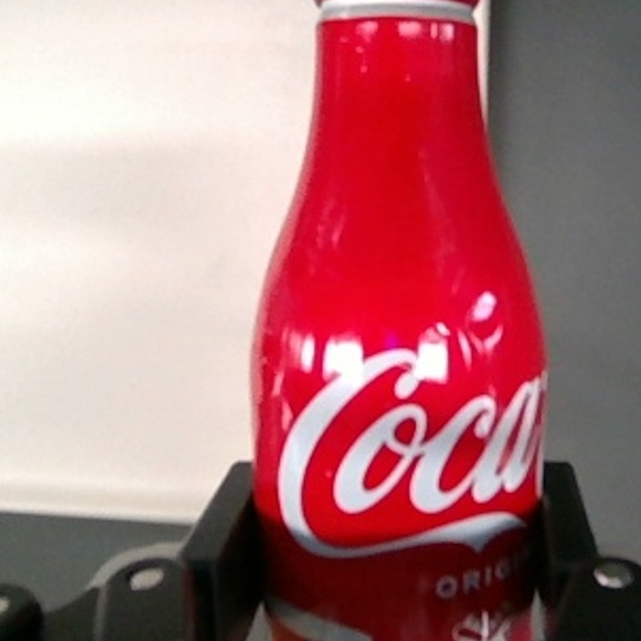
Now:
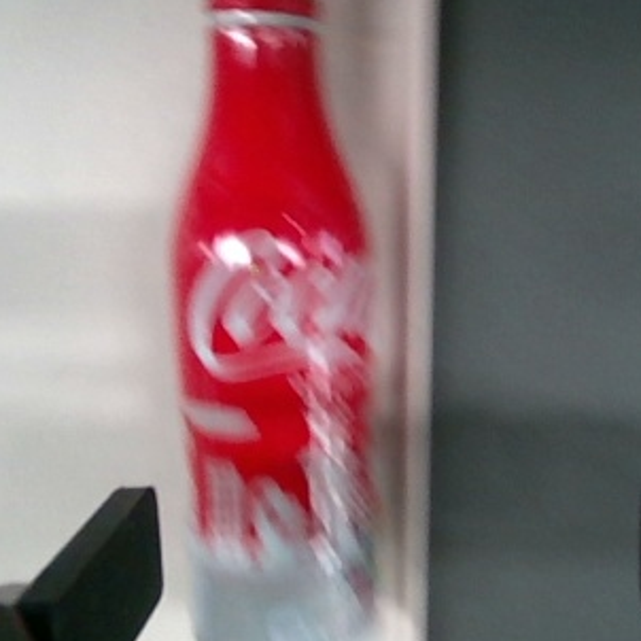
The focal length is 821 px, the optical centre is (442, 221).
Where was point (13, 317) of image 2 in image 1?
[159, 206]
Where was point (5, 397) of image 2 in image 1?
[153, 271]
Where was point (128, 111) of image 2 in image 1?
[250, 39]
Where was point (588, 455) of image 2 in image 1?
[624, 328]
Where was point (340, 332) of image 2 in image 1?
moved
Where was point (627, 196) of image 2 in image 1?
out of view
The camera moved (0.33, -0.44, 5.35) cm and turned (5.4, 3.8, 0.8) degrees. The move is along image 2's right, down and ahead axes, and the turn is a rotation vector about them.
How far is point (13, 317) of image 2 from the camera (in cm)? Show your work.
In image 1: (159, 206)
Lens distortion: small
Corrected for the turn = (159, 206) rotated by (-5.4, -3.8, -0.8) degrees = (96, 289)
Parallax in x = 96 - 13 = 83 px
Pixels from centre = 96 - 442 = -346 px
Depth = (focal length · move right - pixels from centre · move ahead) / parallax = (821 · 0.33 - (-346) · 5.35) / 83 = (270.93 - (-1851.1)) / 83 = 2122.03 / 83 = 25.6 cm
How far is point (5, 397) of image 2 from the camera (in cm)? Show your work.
In image 1: (153, 271)
Lens distortion: small
Corrected for the turn = (153, 271) rotated by (-5.4, -3.8, -0.8) degrees = (88, 356)
Parallax in x = 88 - 5 = 83 px
Pixels from centre = 88 - 442 = -354 px
Depth = (focal length · move right - pixels from centre · move ahead) / parallax = (821 · 0.33 - (-354) · 5.35) / 83 = (270.93 - (-1893.9)) / 83 = 2164.83 / 83 = 26.1 cm
